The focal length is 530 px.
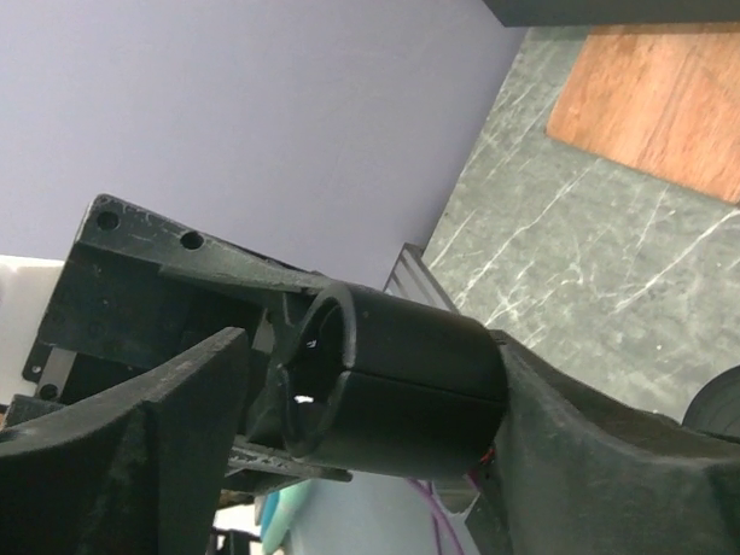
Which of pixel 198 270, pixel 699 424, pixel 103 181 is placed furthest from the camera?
pixel 103 181

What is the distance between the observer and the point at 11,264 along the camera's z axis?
20.6 centimetres

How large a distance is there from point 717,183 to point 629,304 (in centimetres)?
10.5

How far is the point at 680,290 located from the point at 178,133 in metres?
0.52

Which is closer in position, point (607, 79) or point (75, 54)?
point (607, 79)

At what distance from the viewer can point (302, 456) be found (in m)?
0.12

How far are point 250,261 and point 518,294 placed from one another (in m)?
0.36

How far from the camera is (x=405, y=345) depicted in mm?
120

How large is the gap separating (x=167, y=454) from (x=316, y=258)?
0.61 m

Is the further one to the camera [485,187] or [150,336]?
[485,187]

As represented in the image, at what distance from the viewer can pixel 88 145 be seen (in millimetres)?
570

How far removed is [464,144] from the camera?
2.214 ft

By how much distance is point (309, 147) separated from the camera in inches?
24.83

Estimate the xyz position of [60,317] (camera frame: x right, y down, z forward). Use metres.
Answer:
(-0.118, 0.015, 0.201)

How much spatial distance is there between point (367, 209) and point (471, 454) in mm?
584

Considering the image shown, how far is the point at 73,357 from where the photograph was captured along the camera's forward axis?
0.20 metres

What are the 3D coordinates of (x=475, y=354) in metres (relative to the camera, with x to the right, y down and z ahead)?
(0.025, 0.018, 0.125)

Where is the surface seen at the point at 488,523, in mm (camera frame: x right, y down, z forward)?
(108, 223, 472)

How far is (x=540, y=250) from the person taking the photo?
1.616 ft

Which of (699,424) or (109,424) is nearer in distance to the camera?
(109,424)

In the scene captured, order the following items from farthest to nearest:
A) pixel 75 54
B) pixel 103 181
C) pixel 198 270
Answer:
pixel 103 181, pixel 75 54, pixel 198 270

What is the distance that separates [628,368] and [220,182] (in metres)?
0.48

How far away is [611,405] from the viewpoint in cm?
8.9
